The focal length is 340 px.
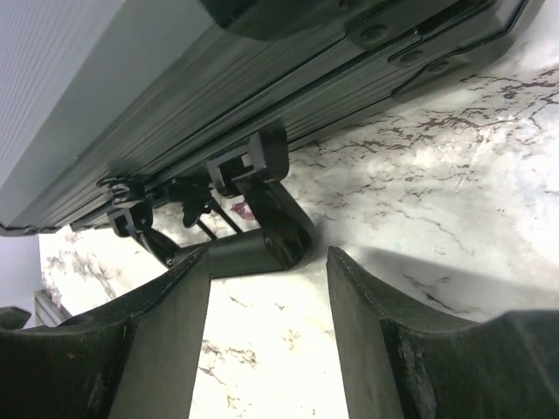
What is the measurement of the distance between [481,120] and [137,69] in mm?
115

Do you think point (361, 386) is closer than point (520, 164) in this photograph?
Yes

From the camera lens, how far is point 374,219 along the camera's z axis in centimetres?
15.5

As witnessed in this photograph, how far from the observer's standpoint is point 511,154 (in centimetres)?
11.8

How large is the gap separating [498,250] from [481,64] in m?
0.07

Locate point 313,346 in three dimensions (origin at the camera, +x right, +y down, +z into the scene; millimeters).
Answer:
(17, 73, 185)

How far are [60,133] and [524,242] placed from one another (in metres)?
0.16

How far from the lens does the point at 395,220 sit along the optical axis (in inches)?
5.84

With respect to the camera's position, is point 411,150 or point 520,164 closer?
point 520,164

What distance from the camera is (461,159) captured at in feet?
0.42

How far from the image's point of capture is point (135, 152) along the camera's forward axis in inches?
5.38

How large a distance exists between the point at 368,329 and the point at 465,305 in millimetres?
76

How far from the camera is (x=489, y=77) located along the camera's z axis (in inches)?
4.74

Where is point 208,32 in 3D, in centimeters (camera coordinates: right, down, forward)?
(-1.6, -3.8, 7.2)

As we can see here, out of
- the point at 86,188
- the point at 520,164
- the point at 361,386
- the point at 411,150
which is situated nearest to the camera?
the point at 361,386

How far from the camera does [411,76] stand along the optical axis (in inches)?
4.33

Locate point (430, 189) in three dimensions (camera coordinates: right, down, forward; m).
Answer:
(0.060, -0.009, 0.137)

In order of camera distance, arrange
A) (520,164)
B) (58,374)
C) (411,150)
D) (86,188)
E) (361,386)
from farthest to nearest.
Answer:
(86,188) → (411,150) → (520,164) → (361,386) → (58,374)

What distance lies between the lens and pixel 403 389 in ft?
0.20

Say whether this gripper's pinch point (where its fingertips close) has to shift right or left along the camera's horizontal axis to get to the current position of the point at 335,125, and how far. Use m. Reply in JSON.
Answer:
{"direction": "right", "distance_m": 0.029}

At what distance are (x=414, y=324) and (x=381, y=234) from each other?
3.50 inches

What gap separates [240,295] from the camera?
223 mm

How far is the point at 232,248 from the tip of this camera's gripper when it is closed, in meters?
0.04

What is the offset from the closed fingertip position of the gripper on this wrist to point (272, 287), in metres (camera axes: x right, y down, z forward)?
(0.000, 0.025, 0.054)

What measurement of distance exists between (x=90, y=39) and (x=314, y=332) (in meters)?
0.16

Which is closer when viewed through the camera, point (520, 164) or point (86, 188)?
point (520, 164)

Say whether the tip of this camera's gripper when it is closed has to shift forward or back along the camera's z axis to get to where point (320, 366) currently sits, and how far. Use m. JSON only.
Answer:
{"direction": "forward", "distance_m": 0.033}
